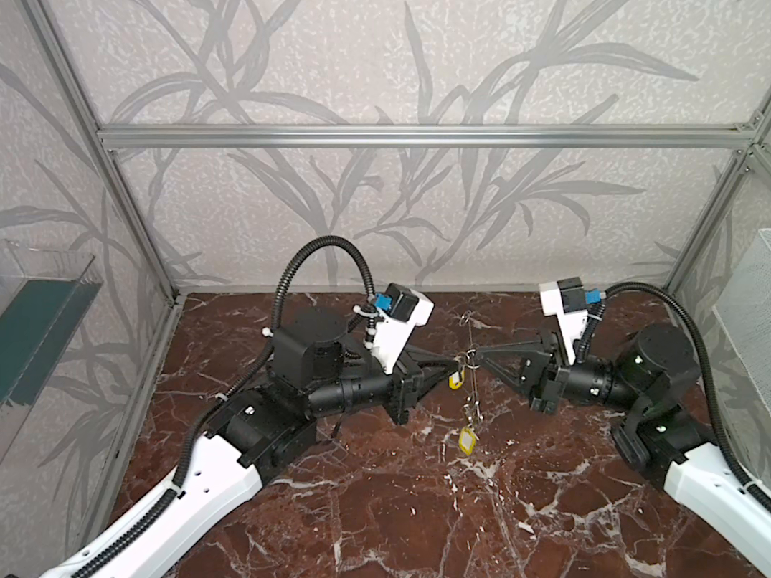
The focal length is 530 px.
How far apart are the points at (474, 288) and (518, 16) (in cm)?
57.9
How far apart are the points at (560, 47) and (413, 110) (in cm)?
26.5
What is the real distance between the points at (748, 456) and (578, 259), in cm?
52.9
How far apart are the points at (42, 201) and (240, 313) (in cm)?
44.4
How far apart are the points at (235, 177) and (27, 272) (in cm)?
41.1
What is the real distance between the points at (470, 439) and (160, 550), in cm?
36.4
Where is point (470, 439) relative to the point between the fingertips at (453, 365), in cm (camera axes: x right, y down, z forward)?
2.2, 9.2, 0.7
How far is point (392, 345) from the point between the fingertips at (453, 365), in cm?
11.1
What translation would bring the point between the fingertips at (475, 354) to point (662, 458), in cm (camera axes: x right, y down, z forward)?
18.1, 10.5, -8.9
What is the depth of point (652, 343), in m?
0.55
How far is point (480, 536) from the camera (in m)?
0.88
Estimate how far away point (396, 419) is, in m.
0.59
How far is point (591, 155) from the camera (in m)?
1.03
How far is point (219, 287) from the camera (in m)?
1.27
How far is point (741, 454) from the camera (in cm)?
102.5
